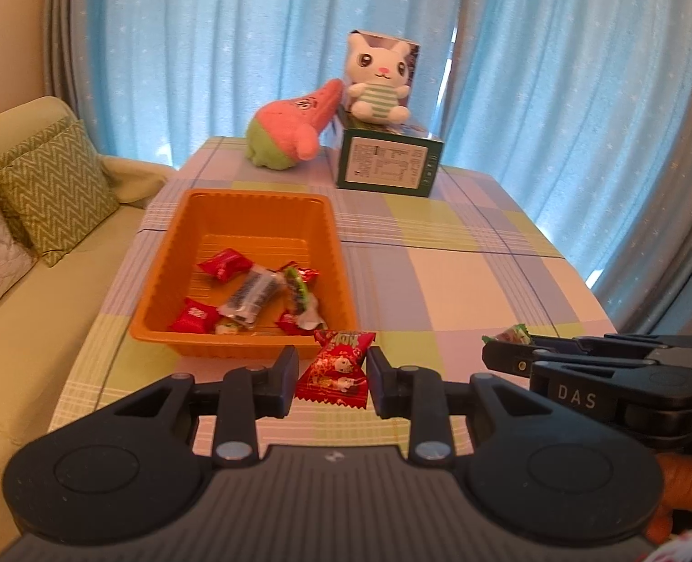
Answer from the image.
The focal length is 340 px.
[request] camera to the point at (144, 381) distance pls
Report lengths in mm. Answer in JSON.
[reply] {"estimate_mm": 293}
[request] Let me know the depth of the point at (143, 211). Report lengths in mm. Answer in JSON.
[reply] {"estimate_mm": 1055}
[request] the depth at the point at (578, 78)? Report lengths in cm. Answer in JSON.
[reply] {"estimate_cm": 66.7}
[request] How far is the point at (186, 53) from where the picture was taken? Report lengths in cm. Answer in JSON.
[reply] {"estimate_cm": 83.3}
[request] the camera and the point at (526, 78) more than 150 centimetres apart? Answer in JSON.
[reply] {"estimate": false}
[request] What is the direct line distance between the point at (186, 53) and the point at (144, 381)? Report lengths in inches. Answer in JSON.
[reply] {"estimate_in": 41.3}
